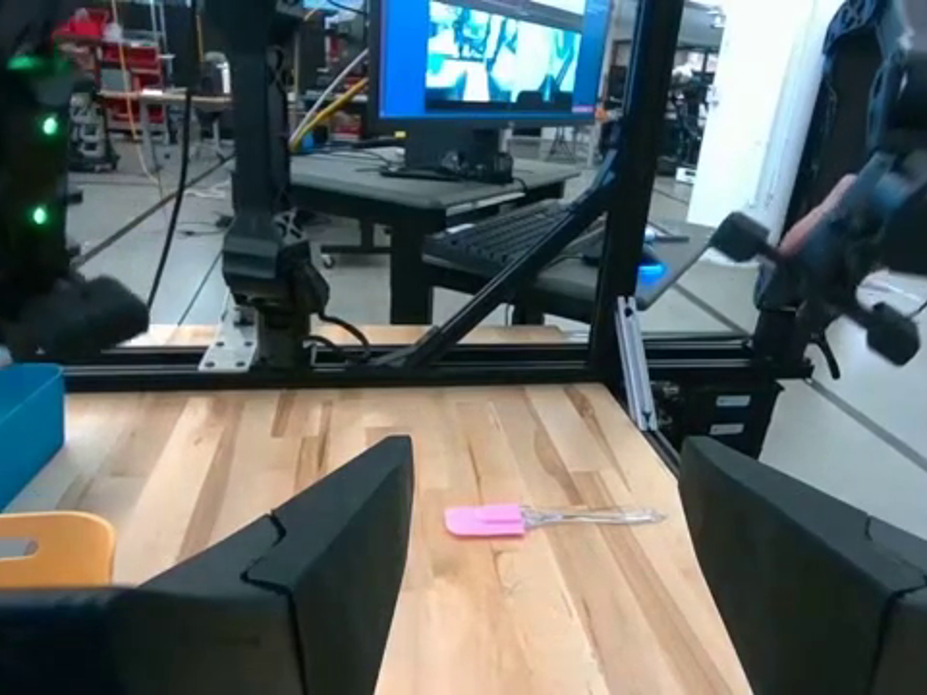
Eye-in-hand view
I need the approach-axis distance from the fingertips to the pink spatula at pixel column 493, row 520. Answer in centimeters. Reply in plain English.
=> The pink spatula at pixel column 493, row 520 is 31.6 cm ahead.
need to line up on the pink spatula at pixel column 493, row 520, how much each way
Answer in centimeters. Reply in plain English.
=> The offset is 1.1 cm left and 23.3 cm down.
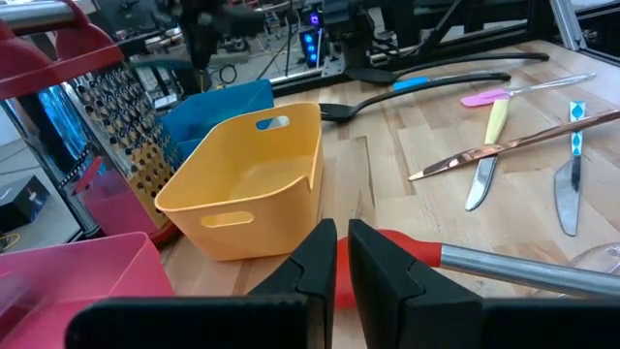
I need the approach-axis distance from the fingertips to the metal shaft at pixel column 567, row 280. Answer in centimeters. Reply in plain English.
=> The metal shaft at pixel column 567, row 280 is 5.3 cm ahead.
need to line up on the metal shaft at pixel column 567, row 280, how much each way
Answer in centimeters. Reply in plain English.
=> The offset is 13.8 cm right and 6.2 cm down.
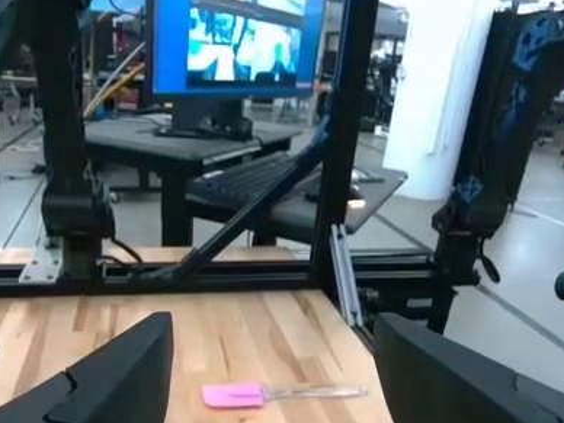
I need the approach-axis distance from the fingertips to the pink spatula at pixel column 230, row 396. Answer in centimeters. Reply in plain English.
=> The pink spatula at pixel column 230, row 396 is 30.6 cm ahead.
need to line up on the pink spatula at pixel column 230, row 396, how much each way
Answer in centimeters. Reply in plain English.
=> The offset is 1.3 cm left and 25.0 cm down.
